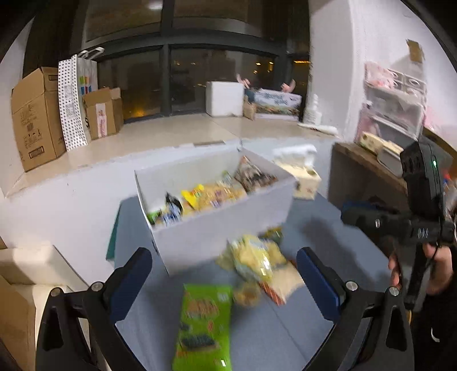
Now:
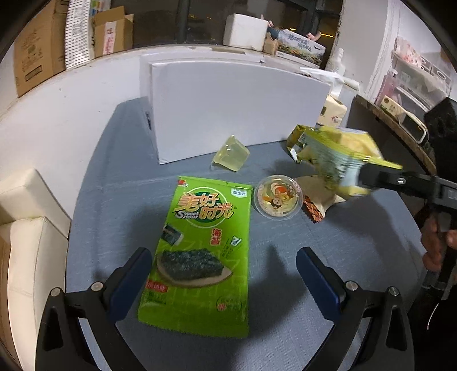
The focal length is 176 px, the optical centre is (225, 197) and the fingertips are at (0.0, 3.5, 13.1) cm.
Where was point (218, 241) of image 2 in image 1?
[212, 328]
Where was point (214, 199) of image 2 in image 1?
[207, 302]
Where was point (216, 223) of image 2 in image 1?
[210, 318]
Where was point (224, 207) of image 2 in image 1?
[214, 307]
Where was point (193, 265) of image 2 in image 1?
[200, 342]
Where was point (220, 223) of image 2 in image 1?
[212, 318]
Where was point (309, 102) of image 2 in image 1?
[276, 204]
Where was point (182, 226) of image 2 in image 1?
[190, 322]
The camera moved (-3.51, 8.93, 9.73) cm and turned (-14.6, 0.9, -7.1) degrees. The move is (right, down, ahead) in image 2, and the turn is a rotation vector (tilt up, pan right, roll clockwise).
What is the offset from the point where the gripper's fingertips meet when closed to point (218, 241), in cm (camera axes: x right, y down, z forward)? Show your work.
Same point in image 1: (212, 328)
Lens distortion: too large to triangulate
Depth ≈ 13.5 cm
Right of the camera = (x - centre x) * depth / focal length = (218 - 225) * 13.5 / 176 = -0.5 cm
Down from the camera = (y - centre y) * depth / focal length = (241 - 197) * 13.5 / 176 = 3.4 cm
Offset = (right, down, depth) - fingertips = (-0.5, 3.4, 13.5) - (0.0, 3.5, 13.1) = (-0.5, -0.1, 0.4) cm
Would the fingertips close on that exact spot? yes
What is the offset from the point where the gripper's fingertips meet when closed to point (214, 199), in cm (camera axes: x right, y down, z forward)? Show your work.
Same point in image 1: (207, 302)
Lens distortion: too large to triangulate
Depth ≈ 16.1 cm
Right of the camera = (x - centre x) * depth / focal length = (214 - 225) * 16.1 / 176 = -1.0 cm
Down from the camera = (y - centre y) * depth / focal length = (199 - 197) * 16.1 / 176 = 0.2 cm
Offset = (right, down, depth) - fingertips = (-1.0, 0.2, 16.1) - (0.0, 3.5, 13.1) = (-1.0, -3.3, 3.0) cm
Would the fingertips close on that exact spot? no
